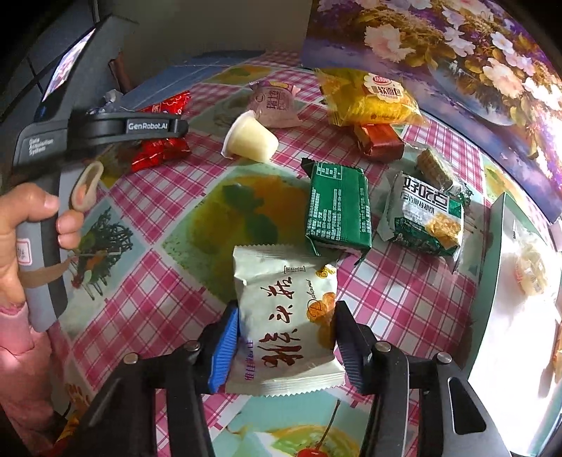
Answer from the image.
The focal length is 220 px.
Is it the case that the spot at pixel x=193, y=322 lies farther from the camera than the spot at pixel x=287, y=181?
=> no
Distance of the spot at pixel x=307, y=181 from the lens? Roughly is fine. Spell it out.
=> eighteen centimetres
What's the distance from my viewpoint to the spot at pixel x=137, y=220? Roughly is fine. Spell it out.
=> seventeen centimetres
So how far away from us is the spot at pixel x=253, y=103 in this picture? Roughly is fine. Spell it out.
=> eighteen centimetres
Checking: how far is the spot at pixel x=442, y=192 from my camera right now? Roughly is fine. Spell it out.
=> fourteen centimetres
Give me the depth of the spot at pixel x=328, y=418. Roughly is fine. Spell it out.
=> ten centimetres
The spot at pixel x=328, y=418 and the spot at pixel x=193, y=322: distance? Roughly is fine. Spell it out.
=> eleven centimetres
